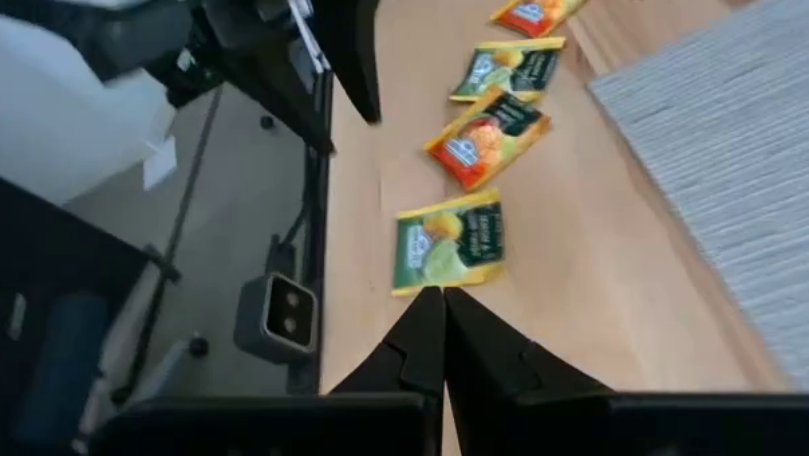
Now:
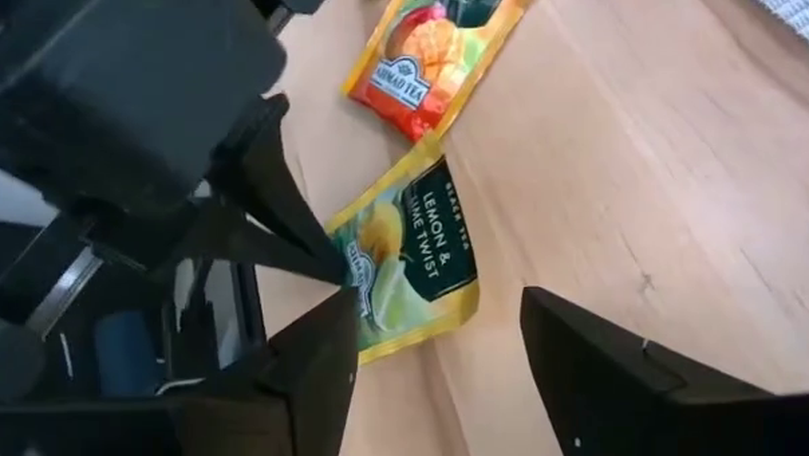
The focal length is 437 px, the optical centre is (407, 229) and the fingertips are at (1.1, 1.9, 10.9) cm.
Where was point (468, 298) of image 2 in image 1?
[493, 271]
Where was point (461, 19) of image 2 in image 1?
[505, 130]
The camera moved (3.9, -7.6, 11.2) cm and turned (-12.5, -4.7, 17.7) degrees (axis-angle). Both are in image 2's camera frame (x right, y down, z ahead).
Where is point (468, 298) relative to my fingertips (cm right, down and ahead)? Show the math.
In image 1: (493, 271)
Lens distortion: small
Corrected for the turn = (493, 271) rotated by (12.5, 4.7, -17.7) degrees = (526, 142)
Shift in y = 142 - 298 = -156 px
Pixels from centre = 142 - 229 = -87 px
Depth = (focal length * move down - pixels from centre * move ahead) / shift = (437 * (-7.6) - (-87) * 11.2) / (-156) = (-3321.2 - (-974.4)) / (-156) = -2346.8 / (-156) = 15.0 cm
Right of the camera = (x - centre x) * depth / focal length = (468 - 407) * 15.0 / 437 = 2.1 cm
Down from the camera = (y - centre y) * depth / focal length = (298 - 229) * 15.0 / 437 = 2.4 cm
Offset = (right, down, depth) - fingertips = (2.1, 2.4, 15.0) - (1.1, 1.9, 10.9) = (1.0, 0.5, 4.1) cm
Would the fingertips close on that exact spot? no
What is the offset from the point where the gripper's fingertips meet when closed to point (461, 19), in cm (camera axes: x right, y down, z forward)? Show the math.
In image 1: (505, 130)
Lens distortion: small
Corrected for the turn = (505, 130) rotated by (12.5, 4.7, -17.7) degrees = (499, -14)
Shift in x = 499 - 461 = 38 px
Pixels from centre = 499 - 407 = 92 px
Depth = (focal length * move right - pixels from centre * move ahead) / shift = (437 * 3.9 - 92 * 11.2) / 38 = (1704.3 - 1030.4) / 38 = 673.9 / 38 = 17.7 cm
Right of the camera = (x - centre x) * depth / focal length = (461 - 407) * 17.7 / 437 = 2.2 cm
Down from the camera = (y - centre y) * depth / focal length = (19 - 229) * 17.7 / 437 = -8.5 cm
Offset = (right, down, depth) - fingertips = (2.2, -8.5, 17.7) - (1.1, 1.9, 10.9) = (1.1, -10.4, 6.8) cm
Would the fingertips close on that exact spot? no
